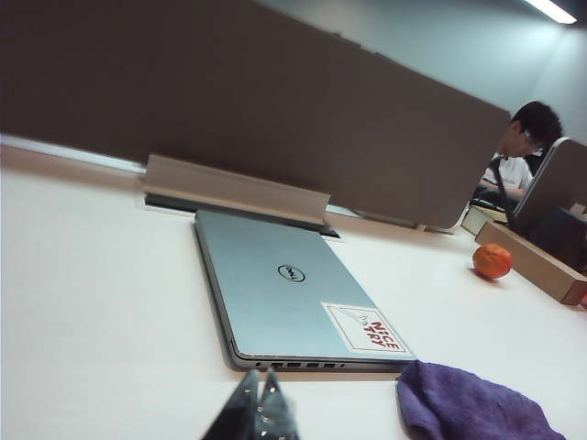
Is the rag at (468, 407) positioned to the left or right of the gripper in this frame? right
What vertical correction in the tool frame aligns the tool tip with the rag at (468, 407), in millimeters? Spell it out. two hundred eighty-eight millimetres down
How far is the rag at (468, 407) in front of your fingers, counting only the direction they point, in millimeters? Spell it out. two hundred fourteen millimetres
